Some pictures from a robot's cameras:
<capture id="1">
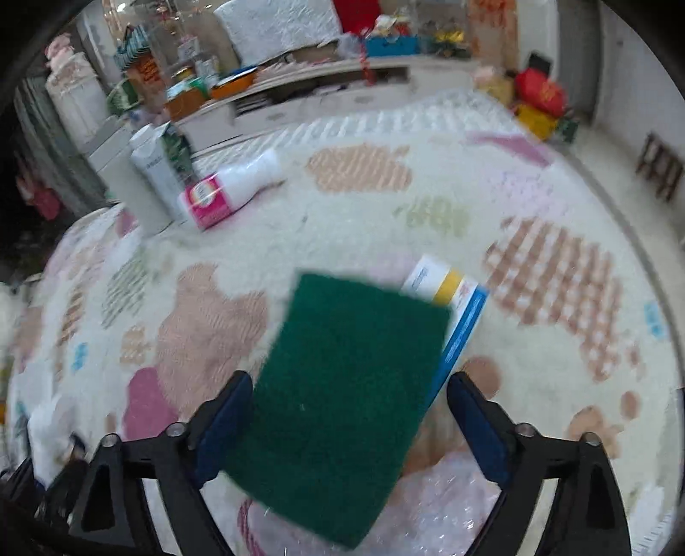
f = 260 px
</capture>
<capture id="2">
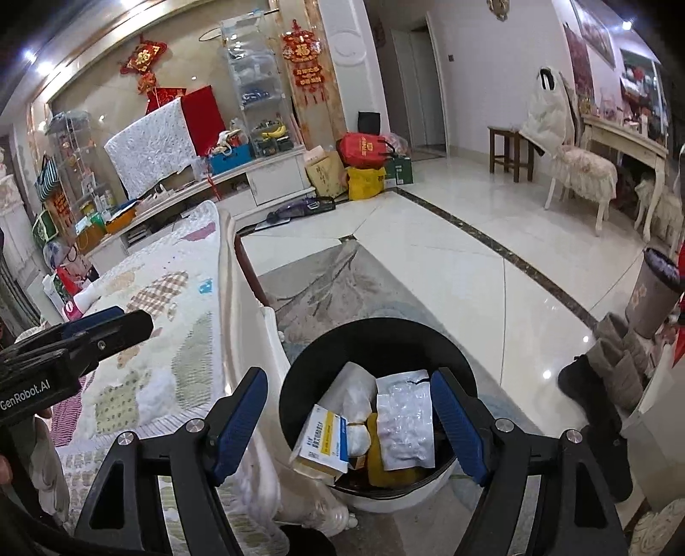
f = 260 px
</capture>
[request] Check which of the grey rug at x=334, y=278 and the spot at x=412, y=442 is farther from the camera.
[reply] The grey rug at x=334, y=278
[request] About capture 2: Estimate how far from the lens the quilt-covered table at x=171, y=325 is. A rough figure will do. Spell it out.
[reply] Twenty-six centimetres
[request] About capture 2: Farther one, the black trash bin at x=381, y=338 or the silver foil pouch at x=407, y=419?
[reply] The black trash bin
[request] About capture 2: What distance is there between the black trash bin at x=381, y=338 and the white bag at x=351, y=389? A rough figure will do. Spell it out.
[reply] Eight centimetres
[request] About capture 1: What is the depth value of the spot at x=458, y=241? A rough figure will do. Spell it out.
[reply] Seventeen centimetres
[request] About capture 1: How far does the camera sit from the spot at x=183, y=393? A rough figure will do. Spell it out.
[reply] Fifteen centimetres
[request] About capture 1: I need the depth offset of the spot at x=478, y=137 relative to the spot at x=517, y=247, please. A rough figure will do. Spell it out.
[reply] Ten centimetres
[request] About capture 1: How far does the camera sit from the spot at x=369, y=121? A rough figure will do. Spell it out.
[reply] Thirty-two centimetres
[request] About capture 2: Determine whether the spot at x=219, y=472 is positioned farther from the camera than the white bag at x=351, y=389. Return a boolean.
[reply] False
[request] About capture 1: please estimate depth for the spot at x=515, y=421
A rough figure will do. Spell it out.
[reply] Eleven centimetres
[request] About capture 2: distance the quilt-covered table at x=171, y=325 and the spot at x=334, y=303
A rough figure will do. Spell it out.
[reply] Seventy-six centimetres
